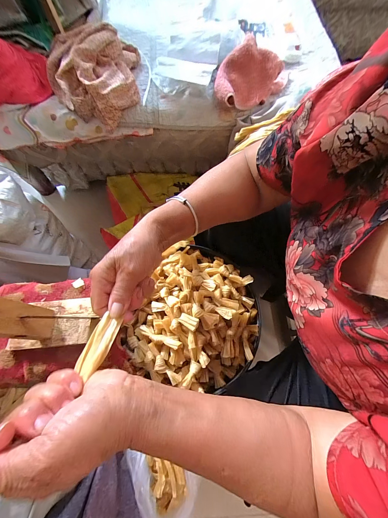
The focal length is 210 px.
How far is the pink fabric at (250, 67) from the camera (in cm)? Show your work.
Edges: (273, 51), (223, 106)
Real size ≈ 18.3 cm
Size in pixels = √((273 − 223)² + (106 − 51)²) = 74 px
Depth = focal length × real size / size in pixels = 210 × 18.3 / 74 = 51.9 cm
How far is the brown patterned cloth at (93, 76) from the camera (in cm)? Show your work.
Edges: (106, 22), (106, 129)
Real size ≈ 27.0 cm
Size in pixels = 129 − 22 = 107 px
Depth = focal length × real size / size in pixels = 210 × 27.0 / 107 = 53.0 cm
